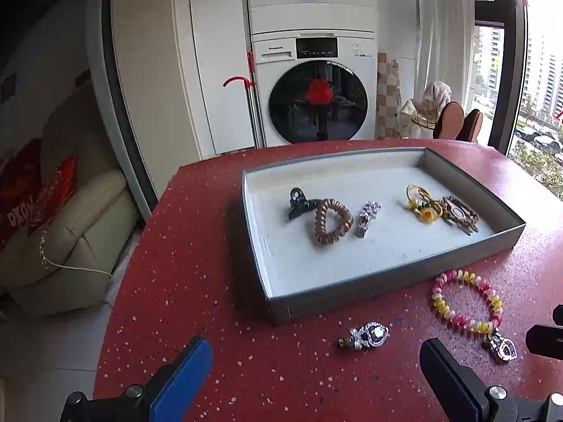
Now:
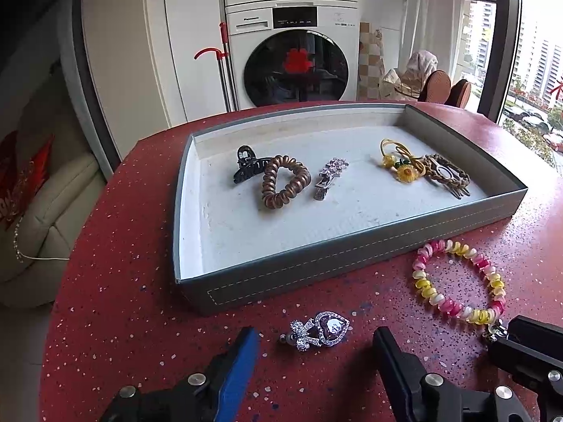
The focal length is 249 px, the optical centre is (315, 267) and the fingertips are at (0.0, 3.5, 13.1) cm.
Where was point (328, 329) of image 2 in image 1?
[374, 335]
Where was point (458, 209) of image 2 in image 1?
[467, 246]
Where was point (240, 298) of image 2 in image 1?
[307, 312]
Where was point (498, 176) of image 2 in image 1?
[501, 214]
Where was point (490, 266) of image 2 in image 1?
[491, 289]
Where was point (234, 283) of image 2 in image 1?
[308, 301]
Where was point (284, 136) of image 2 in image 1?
[323, 177]
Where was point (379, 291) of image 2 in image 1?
[408, 308]
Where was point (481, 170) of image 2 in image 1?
[488, 209]
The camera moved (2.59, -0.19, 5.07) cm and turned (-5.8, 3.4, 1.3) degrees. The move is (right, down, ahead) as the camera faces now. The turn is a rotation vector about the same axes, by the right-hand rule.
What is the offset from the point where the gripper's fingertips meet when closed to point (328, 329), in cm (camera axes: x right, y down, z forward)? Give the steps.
In image 1: (374, 335)
Lens distortion: too large to triangulate
Depth by eye ≈ 12.2 cm
Right of the camera = (x - centre x) · depth / focal length = (328 - 315) · 12.2 / 249 = 0.6 cm
Down from the camera = (y - centre y) · depth / focal length = (329 - 267) · 12.2 / 249 = 3.0 cm
Offset = (right, down, depth) - fingertips = (0.6, 3.0, 12.2) - (0.0, 3.5, 13.1) = (0.6, -0.5, -0.9) cm
Is that point where the fingertips would close? yes
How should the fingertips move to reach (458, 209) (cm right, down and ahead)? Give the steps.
In image 1: (467, 246)
Lens distortion: too large to triangulate
Depth by eye ≈ 13.9 cm
Right of the camera ≈ 9.3 cm
Down from the camera ≈ -3.7 cm
Offset = (right, down, depth) - fingertips = (9.3, -3.7, 13.9) - (0.0, 3.5, 13.1) = (9.3, -7.2, 0.8) cm
Is that point where the fingertips would close? no
